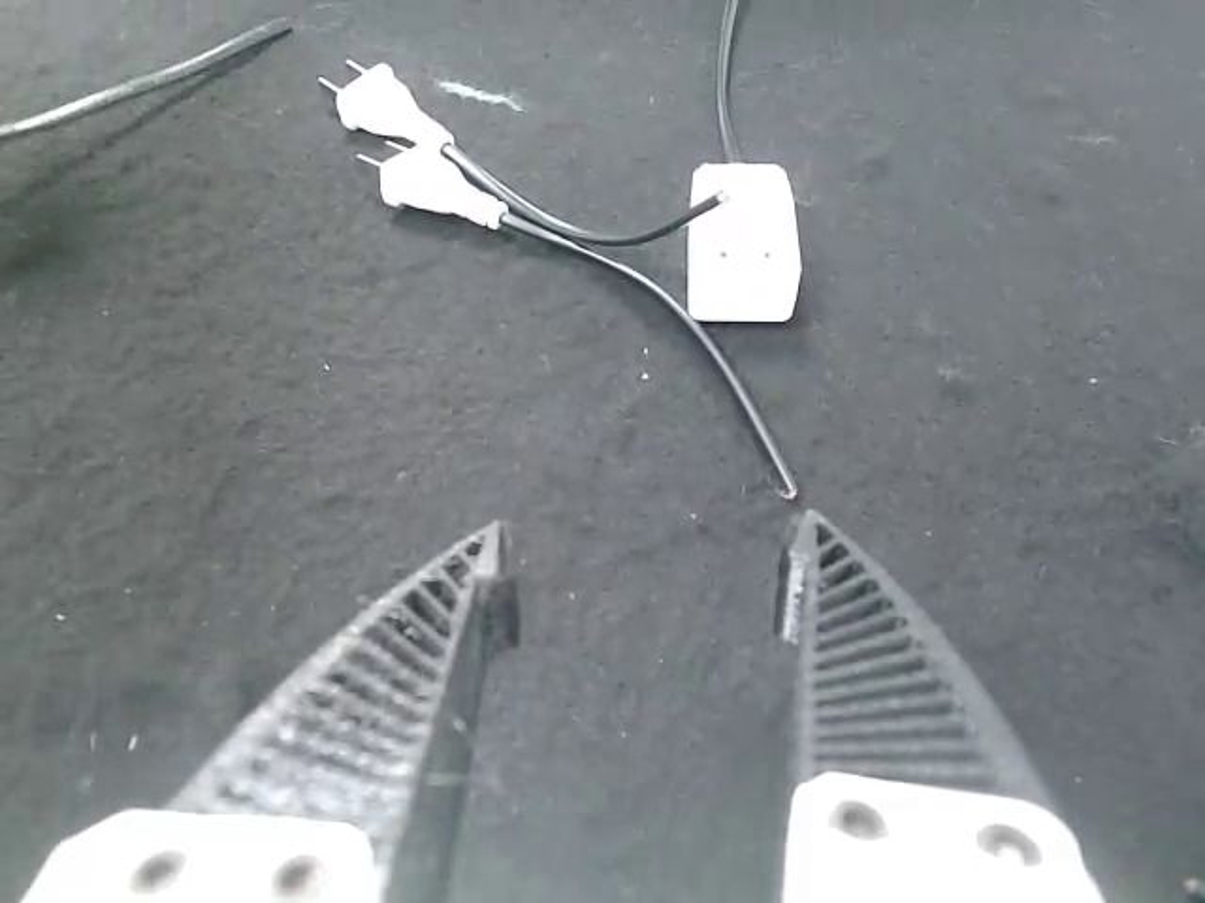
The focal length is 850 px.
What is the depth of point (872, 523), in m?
0.213
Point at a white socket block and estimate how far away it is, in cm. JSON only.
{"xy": [742, 245], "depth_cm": 23.5}
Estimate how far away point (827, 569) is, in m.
0.117
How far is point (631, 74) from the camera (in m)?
0.307
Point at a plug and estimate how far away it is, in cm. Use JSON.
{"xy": [373, 104], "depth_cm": 29.0}
